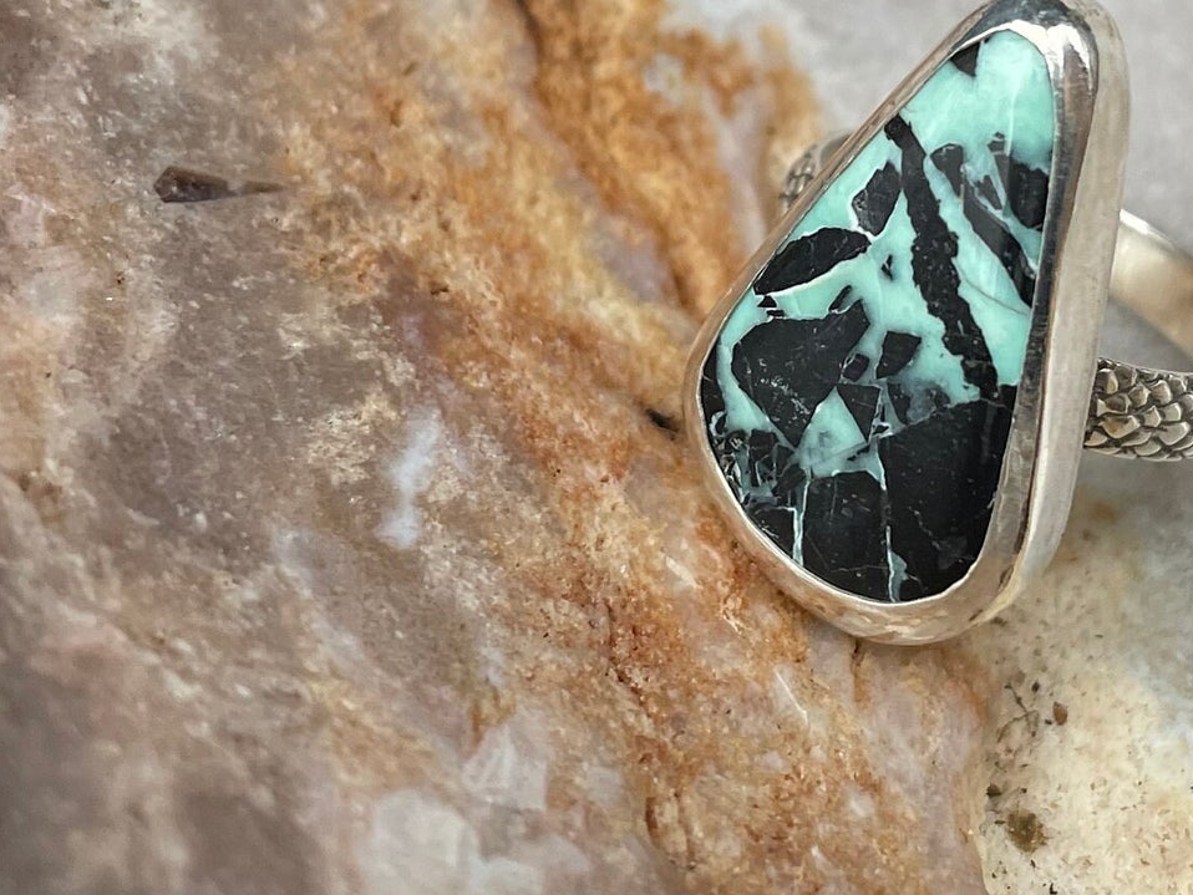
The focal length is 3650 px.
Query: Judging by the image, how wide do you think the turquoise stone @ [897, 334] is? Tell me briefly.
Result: Just about 1.1 centimetres.
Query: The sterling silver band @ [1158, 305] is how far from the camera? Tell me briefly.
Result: Approximately 15.9 centimetres.
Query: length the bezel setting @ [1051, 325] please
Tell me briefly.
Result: around 2.6 centimetres
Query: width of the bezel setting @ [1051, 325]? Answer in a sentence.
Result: It measures about 1.4 centimetres.
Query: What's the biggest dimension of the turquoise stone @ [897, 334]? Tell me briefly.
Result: Estimated 2.3 centimetres.
